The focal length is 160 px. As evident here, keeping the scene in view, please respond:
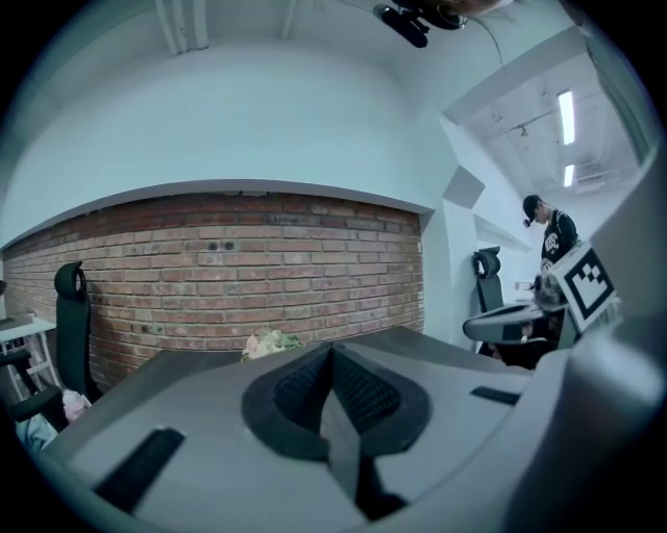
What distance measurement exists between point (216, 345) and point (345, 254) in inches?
27.54

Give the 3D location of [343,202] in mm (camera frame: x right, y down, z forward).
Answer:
(48, -324, 753)

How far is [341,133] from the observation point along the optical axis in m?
0.623

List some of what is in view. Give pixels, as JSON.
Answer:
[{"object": "person", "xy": [547, 234]}]

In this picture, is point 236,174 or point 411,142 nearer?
point 236,174

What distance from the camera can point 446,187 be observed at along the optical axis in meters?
0.718

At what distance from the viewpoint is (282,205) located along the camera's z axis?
65.0cm

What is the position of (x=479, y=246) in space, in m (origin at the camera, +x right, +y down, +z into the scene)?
(1.489, -0.213, 1.256)

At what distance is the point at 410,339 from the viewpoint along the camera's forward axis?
627 mm

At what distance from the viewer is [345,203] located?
2.485 feet

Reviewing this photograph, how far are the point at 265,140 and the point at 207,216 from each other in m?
0.392

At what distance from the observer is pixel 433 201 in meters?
0.811

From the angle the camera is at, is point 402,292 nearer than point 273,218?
No

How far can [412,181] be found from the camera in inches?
30.04

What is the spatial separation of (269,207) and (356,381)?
70.4 cm

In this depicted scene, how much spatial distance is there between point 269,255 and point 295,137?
1.699 ft

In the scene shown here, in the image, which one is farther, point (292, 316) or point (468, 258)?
point (468, 258)

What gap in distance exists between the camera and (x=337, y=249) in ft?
2.393
